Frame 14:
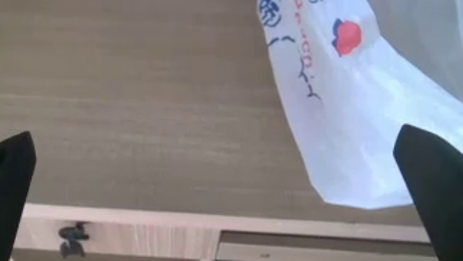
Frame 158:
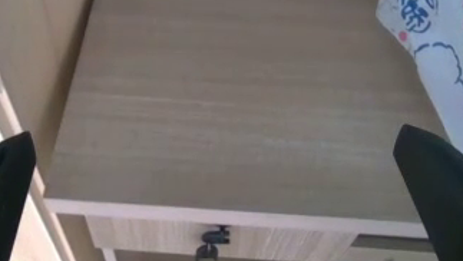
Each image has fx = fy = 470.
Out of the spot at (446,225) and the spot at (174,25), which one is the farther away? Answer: The spot at (174,25)
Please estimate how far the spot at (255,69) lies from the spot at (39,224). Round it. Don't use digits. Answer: Thirty centimetres
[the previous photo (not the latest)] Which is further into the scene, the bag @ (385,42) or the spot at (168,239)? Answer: The spot at (168,239)
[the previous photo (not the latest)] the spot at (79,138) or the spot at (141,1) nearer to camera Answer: The spot at (79,138)
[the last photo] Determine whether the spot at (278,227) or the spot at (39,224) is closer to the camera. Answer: The spot at (278,227)
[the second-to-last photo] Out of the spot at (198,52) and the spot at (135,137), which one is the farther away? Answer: The spot at (198,52)
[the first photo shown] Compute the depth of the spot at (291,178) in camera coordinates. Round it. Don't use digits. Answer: Forty-five centimetres
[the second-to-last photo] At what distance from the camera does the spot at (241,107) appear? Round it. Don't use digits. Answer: Fifty centimetres
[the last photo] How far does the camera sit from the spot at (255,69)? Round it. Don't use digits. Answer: Fifty-three centimetres
